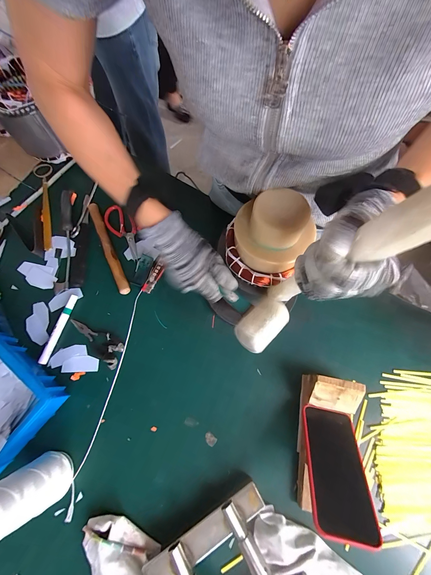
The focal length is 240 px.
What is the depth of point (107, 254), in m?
0.53
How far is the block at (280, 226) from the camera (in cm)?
33.1
